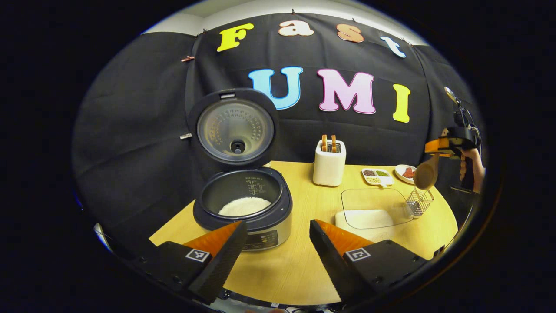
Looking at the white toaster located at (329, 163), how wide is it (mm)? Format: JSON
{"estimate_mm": 121}
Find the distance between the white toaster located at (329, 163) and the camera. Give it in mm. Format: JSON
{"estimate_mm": 503}
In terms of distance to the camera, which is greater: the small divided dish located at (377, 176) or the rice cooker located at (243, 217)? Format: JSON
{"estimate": "small divided dish"}
